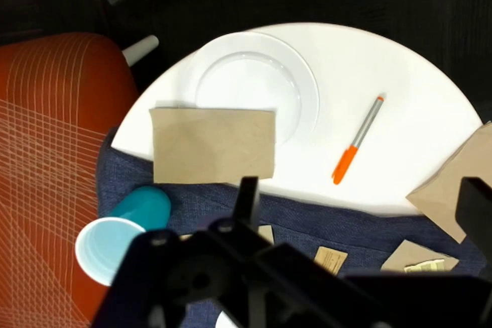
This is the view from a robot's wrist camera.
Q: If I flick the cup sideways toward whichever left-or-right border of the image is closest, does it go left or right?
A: left
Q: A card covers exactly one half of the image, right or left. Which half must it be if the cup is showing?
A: right
